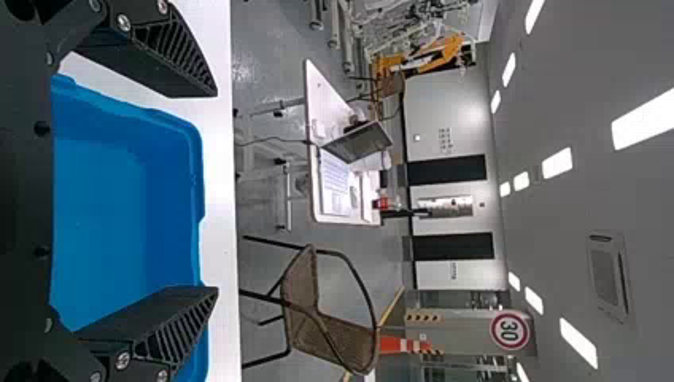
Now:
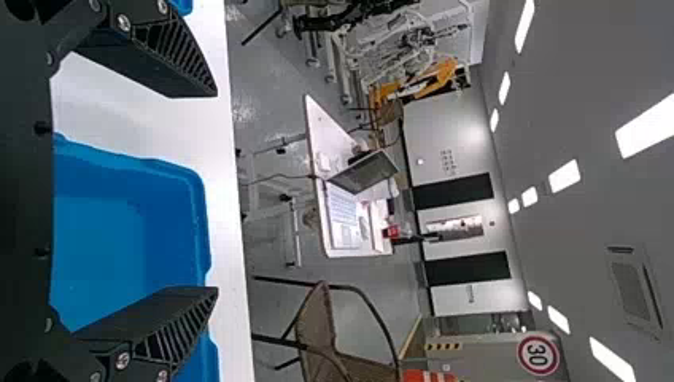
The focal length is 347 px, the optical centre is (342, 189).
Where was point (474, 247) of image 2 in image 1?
[462, 226]
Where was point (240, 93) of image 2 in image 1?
[241, 54]
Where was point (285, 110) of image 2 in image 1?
[285, 73]
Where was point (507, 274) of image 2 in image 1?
[491, 255]
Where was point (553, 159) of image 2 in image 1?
[549, 146]
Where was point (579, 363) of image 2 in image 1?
[547, 341]
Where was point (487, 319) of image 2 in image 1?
[466, 295]
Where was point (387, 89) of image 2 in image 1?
[390, 61]
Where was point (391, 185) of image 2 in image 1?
[385, 158]
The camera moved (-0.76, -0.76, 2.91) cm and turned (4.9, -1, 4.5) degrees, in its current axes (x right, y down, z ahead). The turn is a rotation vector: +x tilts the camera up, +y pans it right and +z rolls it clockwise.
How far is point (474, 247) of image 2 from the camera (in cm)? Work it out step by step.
Same point in image 1: (462, 226)
Lens distortion: small
Without the rotation = (462, 226) rotated by (-4.9, 1, -4.5) degrees = (474, 247)
Shift in x = 474 − 474 = 0 px, too small to triangulate
Estimated depth ≈ 859.9 cm
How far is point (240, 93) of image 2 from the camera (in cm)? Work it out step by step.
Same point in image 1: (241, 54)
Lens distortion: small
Without the rotation = (241, 54) rotated by (-4.9, 1, -4.5) degrees = (241, 95)
Shift in y = 95 − 93 = 2 px, too small to triangulate
Estimated depth ≈ 223.3 cm
